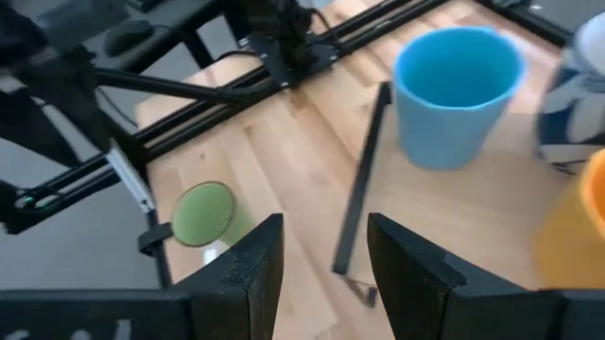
Please say which is farther from the gripper's fingertips: the orange mug at (570, 239) or the blue mug at (458, 69).
The blue mug
With the wrist camera held in place, toward which side should the white patterned mug at (570, 127) be moved to centre it horizontally in the image?
Left
To head to the orange mug at (570, 239), should the white patterned mug at (570, 127) move down or up in the image?
Down
